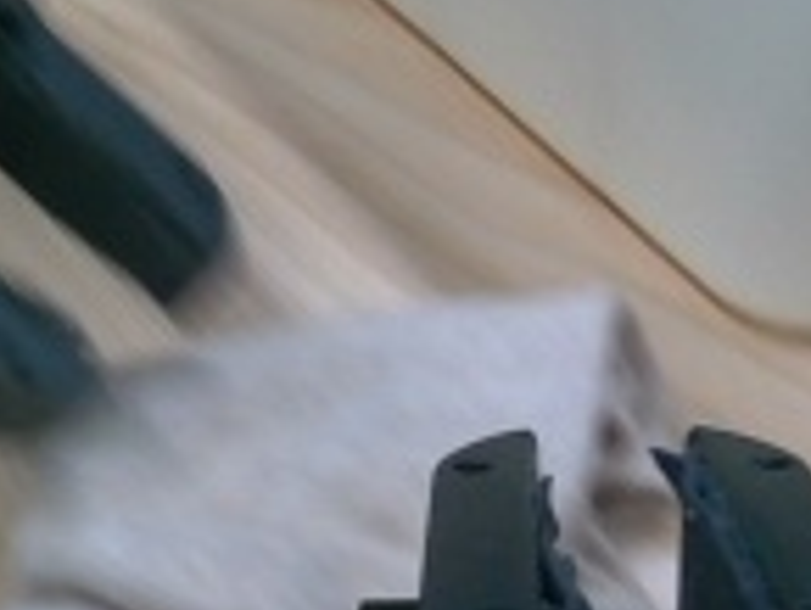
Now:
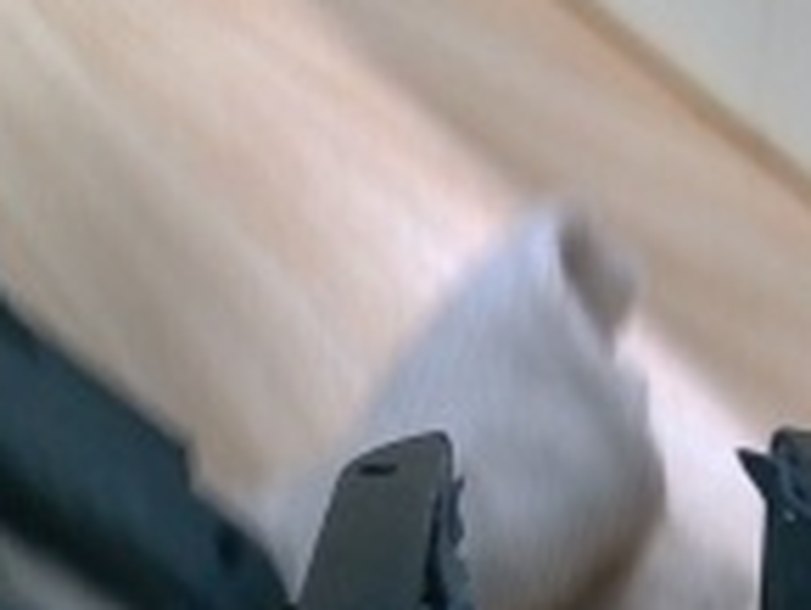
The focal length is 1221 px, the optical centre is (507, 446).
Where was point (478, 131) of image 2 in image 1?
[352, 177]
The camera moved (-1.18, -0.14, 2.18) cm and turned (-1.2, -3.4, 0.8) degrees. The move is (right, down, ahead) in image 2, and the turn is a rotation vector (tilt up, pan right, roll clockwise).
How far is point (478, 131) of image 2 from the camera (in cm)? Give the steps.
Match in image 1: (352, 177)
Lens distortion: small
With the camera's turn undone = (352, 177) rotated by (1.2, 3.4, -0.8) degrees = (421, 153)
Parallax in x = 421 - 478 = -57 px
Pixels from centre = 421 - 507 = -86 px
Depth = (focal length * move right - pixels from centre * move ahead) / parallax = (1221 * (-1.18) - (-86) * 2.18) / (-57) = (-1440.78 - (-187.48)) / (-57) = -1253.3 / (-57) = 22.0 cm
